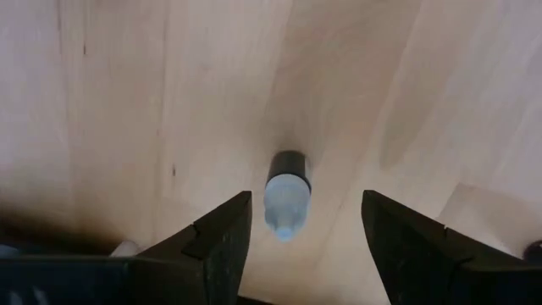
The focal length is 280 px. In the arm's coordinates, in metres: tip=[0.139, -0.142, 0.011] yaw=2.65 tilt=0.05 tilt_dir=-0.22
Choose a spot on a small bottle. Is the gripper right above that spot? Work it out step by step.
Small bottle: pixel (286, 197)
Where the gripper would land: (298, 203)
Error right in the picture: about -0.005 m
Error up in the picture: about 0.009 m
Picture right, in the arm's axes = (cos(yaw), sin(yaw)) = (cos(2.65), sin(2.65)) = (-0.882, 0.472)
Picture up, in the arm's axes = (-sin(yaw), cos(yaw)) = (-0.472, -0.882)
Move = error right * picture right + error up * picture up = -0.005 * (-0.882, 0.472) + 0.009 * (-0.472, -0.882) = (0.000, -0.010) m
Target = tip + move = (0.139, -0.142) + (0.000, -0.010) = (0.139, -0.152) m
Distance to move = sqrt(0.000^2 + (-0.010)^2) = 0.010 m
Lined up (within 0.02 m)? 0.010 < 0.02, so yes
